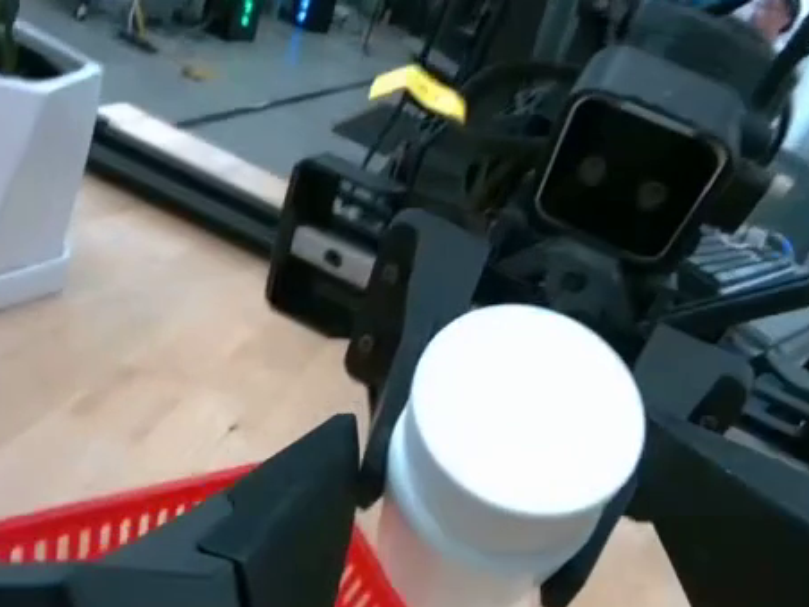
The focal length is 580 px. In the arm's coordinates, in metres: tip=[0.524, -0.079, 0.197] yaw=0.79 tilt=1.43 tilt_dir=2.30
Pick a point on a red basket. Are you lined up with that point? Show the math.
Red basket: at (67, 534)
Going straight down, the gripper lands at: (493, 429)
Offset right in the picture ~ -0.094 m
Offset up in the picture ~ 0.062 m (as if seen from straight overhead; perspective puts the point's pixel below the landing spot)
Picture right, in the arm's axes = (cos(yaw), sin(yaw)) = (cos(0.79), sin(0.79)) = (0.704, 0.710)
Picture up, in the arm's axes = (-sin(yaw), cos(yaw)) = (-0.710, 0.704)
Move = offset right * picture right + offset up * picture up = -0.094 * (0.704, 0.710) + 0.062 * (-0.710, 0.704) = (-0.110, -0.023) m
New position = tip + move = (0.524, -0.079) + (-0.110, -0.023) = (0.414, -0.102) m
Distance to move = sqrt((-0.110)**2 + (-0.023)**2) = 0.112 m
Lined up (within 0.02 m)? 0.112 >= 0.02, so no
